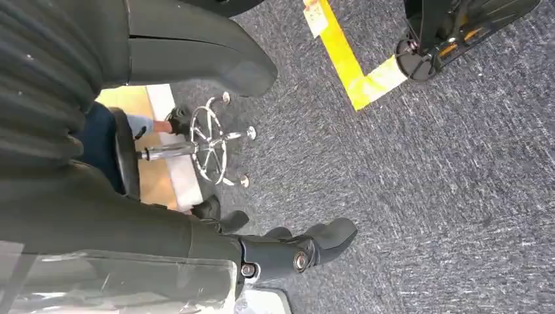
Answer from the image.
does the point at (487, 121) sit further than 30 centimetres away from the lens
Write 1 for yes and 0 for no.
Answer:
1
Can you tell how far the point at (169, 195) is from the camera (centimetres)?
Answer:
~151 centimetres
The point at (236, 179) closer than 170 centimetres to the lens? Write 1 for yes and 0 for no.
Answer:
1
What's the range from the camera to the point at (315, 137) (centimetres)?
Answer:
~82 centimetres
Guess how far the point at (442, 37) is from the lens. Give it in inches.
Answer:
~19 inches
